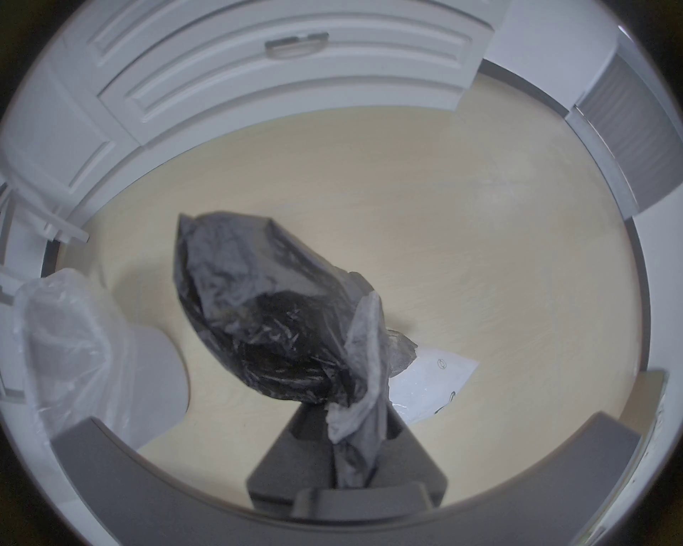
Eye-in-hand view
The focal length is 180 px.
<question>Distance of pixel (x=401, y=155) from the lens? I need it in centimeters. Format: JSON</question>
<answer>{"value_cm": 30.9}</answer>
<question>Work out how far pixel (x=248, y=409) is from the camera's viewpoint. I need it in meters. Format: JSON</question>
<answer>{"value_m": 0.210}</answer>
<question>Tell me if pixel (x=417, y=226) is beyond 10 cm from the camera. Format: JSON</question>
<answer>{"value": true}</answer>
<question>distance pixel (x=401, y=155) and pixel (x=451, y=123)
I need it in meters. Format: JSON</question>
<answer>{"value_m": 0.231}</answer>
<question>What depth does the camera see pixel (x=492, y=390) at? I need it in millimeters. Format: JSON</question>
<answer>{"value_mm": 215}</answer>
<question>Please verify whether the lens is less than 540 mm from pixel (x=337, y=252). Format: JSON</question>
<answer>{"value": true}</answer>
